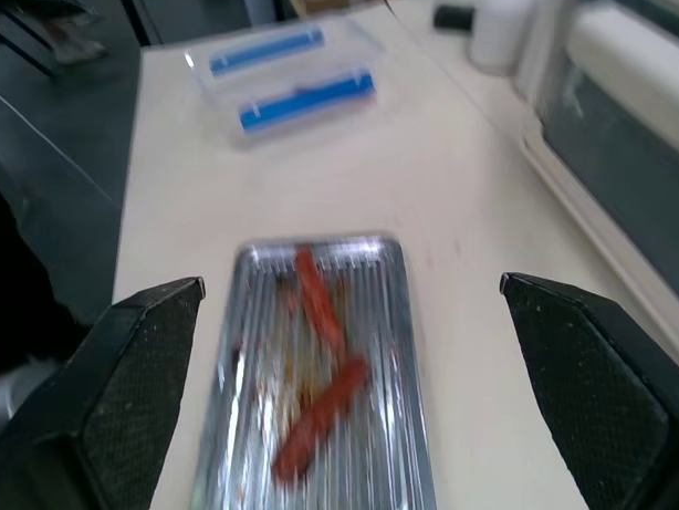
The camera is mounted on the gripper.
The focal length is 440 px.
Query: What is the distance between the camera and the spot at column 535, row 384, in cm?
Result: I'd estimate 8.8 cm.
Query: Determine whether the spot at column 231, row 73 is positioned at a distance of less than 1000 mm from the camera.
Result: yes
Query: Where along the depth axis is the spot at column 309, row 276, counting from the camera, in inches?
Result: I'd say 13.8 in.
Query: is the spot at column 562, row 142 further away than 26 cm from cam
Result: yes
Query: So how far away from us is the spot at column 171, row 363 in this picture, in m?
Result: I'd estimate 0.082 m.
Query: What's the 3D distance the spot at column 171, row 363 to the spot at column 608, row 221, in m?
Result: 0.344 m
